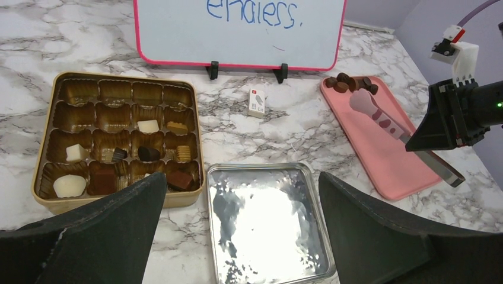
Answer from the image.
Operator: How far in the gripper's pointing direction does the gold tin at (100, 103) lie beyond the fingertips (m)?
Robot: 0.178
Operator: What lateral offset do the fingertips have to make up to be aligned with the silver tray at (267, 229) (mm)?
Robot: right by 29
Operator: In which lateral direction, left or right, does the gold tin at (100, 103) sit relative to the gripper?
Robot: left
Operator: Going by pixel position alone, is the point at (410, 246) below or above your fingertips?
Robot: below
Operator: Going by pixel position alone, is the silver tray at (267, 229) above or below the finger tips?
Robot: below
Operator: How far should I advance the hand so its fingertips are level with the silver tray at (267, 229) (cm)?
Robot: 6.9
